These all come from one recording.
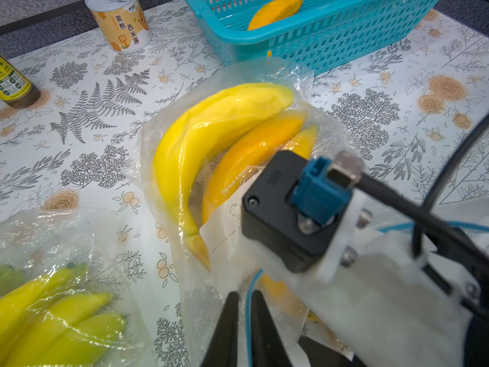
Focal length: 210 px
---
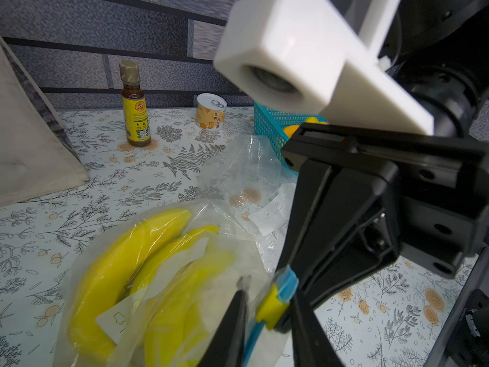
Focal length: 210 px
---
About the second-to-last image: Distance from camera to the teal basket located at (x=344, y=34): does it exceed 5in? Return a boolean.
true
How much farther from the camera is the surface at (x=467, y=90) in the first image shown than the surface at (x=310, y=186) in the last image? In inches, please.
7in
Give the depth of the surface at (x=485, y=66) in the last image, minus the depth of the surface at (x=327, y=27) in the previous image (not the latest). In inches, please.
-5in
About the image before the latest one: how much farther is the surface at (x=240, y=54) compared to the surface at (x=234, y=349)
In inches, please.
about 6in
